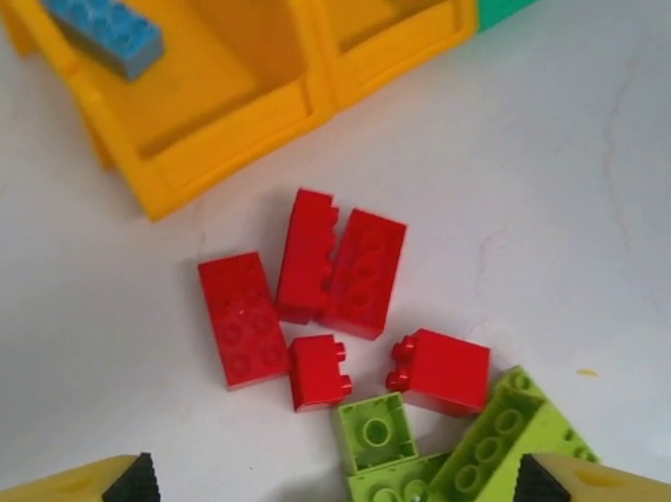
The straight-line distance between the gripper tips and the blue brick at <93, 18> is 31.1 centimetres.
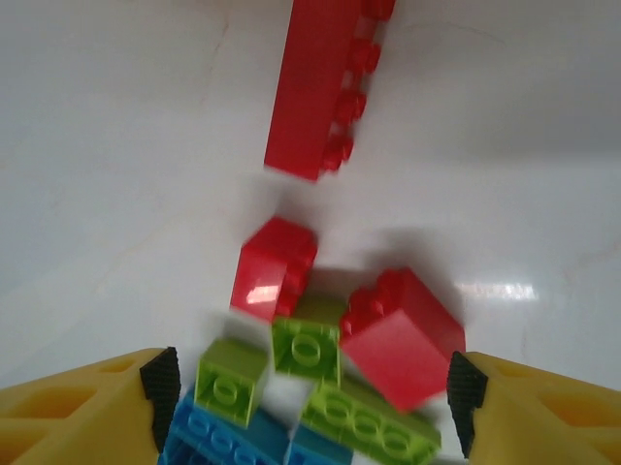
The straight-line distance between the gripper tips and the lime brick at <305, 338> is 7.2 centimetres.
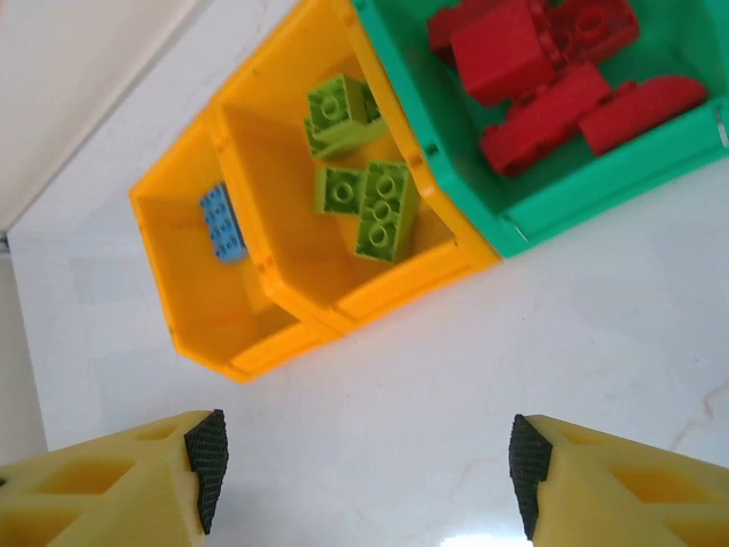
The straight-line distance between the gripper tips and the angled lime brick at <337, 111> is 23.1 centimetres.
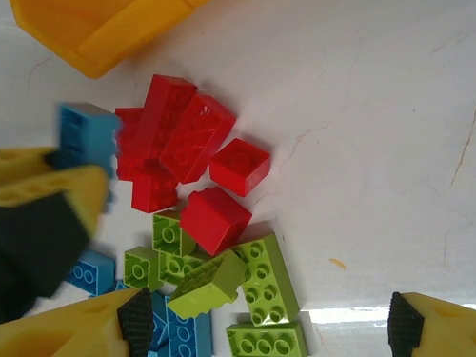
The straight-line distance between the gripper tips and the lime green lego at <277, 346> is 21.5 centimetres.
